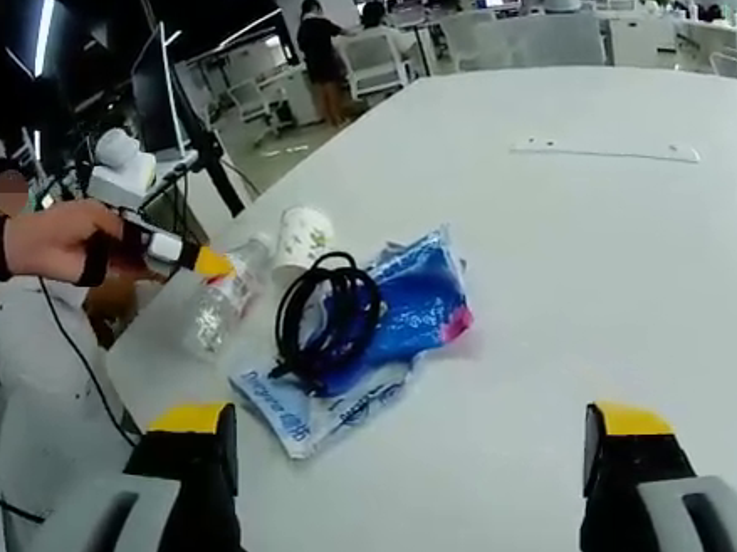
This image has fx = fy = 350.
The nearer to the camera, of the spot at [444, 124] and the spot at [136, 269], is the spot at [136, 269].
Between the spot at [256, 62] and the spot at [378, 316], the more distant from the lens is the spot at [256, 62].
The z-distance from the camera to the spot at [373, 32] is 94.6 inches.
